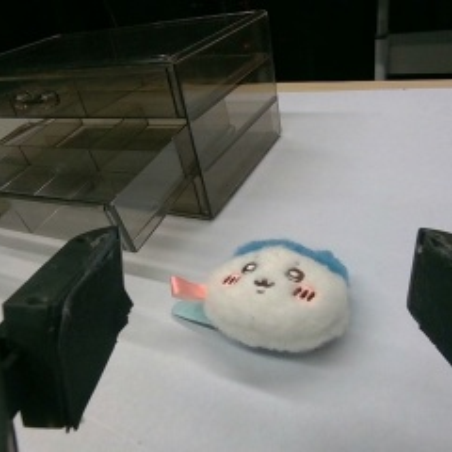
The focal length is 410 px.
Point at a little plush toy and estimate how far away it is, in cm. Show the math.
Location: (272, 298)
Endpoints: (174, 295), (347, 295)
Span in pixels = 347 - 174 = 173 px
Real span ≈ 7.5 cm
Depth = focal length * real span / span in pixels = 410 * 7.5 / 173 = 17.8 cm
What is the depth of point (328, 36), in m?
1.595
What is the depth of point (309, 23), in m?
1.597
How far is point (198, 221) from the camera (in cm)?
27.4
